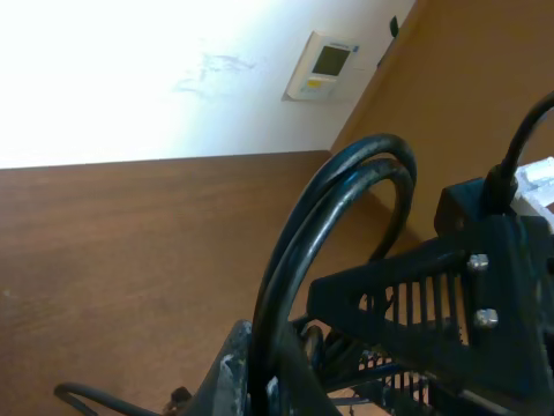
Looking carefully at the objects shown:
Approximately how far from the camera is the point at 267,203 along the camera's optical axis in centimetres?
67.2

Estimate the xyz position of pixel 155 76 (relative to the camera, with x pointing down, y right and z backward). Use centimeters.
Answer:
(-18.6, -17.3, -52.8)

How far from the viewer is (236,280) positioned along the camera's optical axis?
1.669 feet

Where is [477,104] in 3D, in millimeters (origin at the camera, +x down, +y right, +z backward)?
(-191, 371, -697)

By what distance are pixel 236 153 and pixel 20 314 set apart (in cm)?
47.1

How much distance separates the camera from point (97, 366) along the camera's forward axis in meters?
0.356

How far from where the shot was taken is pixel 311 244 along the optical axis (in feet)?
0.262

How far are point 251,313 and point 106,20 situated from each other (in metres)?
0.398

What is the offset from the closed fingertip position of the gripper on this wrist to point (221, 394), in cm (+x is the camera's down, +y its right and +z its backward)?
(-0.4, -0.6, 3.6)

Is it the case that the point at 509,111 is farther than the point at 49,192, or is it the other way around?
the point at 509,111

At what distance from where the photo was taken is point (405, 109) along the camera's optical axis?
2.638 ft

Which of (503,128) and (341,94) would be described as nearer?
(503,128)

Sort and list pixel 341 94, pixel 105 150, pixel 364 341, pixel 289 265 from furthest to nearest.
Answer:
pixel 341 94 > pixel 105 150 > pixel 364 341 > pixel 289 265

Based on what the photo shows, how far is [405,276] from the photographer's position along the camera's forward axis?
0.479 feet

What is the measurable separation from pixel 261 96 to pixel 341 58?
0.179 meters

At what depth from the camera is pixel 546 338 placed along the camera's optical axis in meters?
0.117

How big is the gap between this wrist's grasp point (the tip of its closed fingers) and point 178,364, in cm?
33.9

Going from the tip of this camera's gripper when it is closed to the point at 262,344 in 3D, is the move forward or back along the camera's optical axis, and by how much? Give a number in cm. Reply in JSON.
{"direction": "back", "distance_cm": 1.9}

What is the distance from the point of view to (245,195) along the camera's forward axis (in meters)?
0.662

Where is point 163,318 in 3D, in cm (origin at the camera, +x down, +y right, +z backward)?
(12.5, -12.9, -42.3)

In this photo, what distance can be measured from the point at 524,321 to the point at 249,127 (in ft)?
2.116

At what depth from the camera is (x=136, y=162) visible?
0.609 m

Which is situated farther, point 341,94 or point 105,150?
point 341,94

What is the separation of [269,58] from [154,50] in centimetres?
20.3

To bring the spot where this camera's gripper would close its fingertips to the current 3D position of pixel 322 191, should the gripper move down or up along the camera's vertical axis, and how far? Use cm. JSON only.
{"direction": "up", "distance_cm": 3.8}

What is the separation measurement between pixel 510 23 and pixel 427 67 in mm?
155

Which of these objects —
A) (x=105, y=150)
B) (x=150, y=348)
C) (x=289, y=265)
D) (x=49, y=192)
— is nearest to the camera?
(x=289, y=265)
